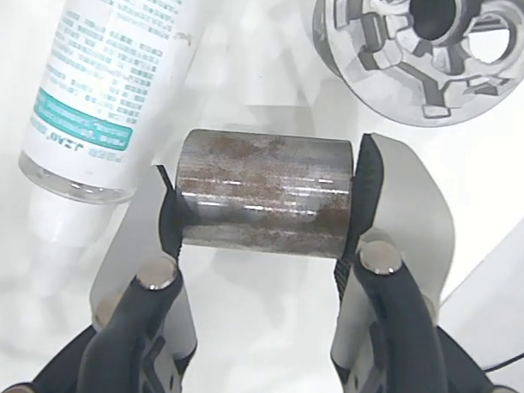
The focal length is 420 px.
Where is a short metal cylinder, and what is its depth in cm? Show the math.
Location: (248, 192)
Endpoints: (176, 185), (350, 200)
Span in the image = sqrt((350 - 176)^2 + (200 - 185)^2) = 175 px
Physical span: about 4.6 cm
Distance from the camera = focal length * physical span / span in the image = 420 * 4.6 / 175 = 11.0 cm
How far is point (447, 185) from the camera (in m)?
0.174
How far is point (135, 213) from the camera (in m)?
0.104
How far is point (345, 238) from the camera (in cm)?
11.2
